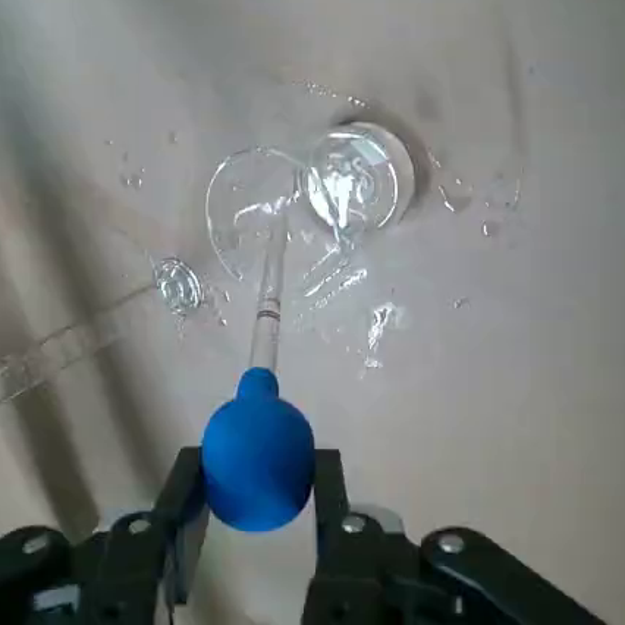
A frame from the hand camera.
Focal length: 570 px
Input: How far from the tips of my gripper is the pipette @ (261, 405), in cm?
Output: About 2.4 centimetres
